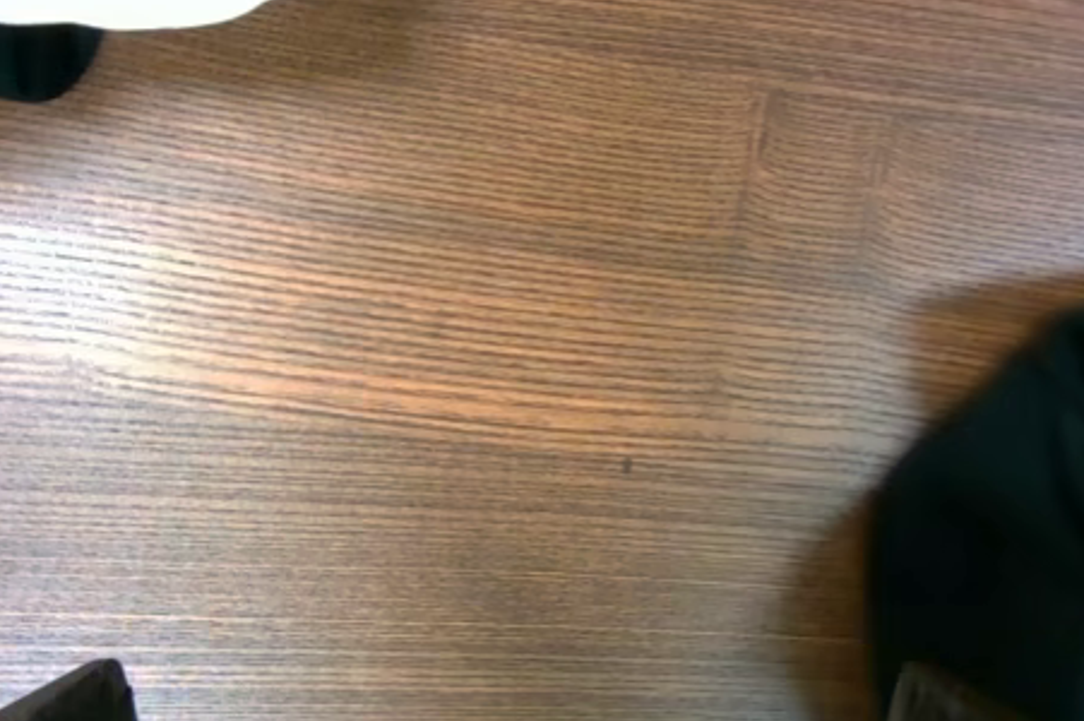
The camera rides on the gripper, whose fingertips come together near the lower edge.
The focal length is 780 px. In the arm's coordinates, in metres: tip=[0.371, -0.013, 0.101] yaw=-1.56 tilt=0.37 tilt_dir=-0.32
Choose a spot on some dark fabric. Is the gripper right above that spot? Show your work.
Dark fabric: at (1080, 529)
Spot straight below the gripper: (462, 505)
Error right in the image ≈ 0.176 m
Error up in the image ≈ -0.009 m
Image right, in the arm's axes = (cos(yaw), sin(yaw)) = (cos(-1.56), sin(-1.56)) = (0.011, -1.000)
Image up, in the arm's axes = (-sin(yaw), cos(yaw)) = (1.000, 0.011)
Move = error right × image right + error up × image up = 0.176 × (0.011, -1.000) + (-0.009) × (1.000, 0.011) = (-0.007, -0.176) m
Goal = tip + move = (0.371, -0.013) + (-0.007, -0.176) = (0.364, -0.189) m
Distance to move = √((-0.007)² + (-0.176)²) = 0.176 m
Lined up (within 0.02 m)? 0.176 ≥ 0.02, so no
